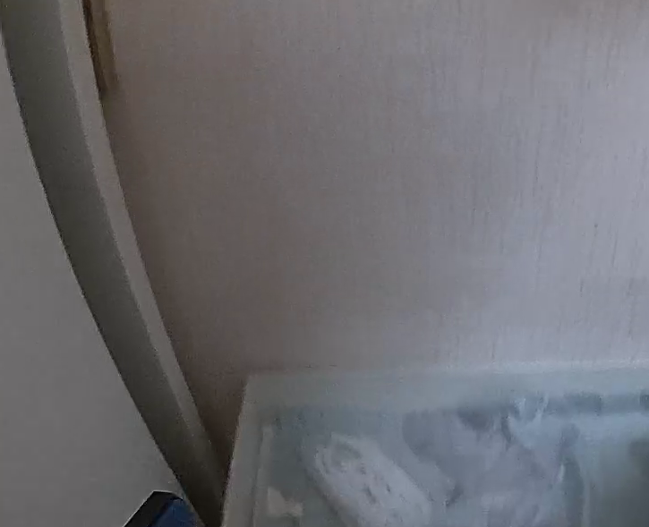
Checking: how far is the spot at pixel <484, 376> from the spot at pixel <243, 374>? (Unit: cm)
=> About 16 centimetres
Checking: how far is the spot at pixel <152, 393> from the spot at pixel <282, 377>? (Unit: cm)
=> About 9 centimetres
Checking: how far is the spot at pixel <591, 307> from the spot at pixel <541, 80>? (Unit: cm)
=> About 15 centimetres
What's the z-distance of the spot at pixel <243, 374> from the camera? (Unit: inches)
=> About 14 inches
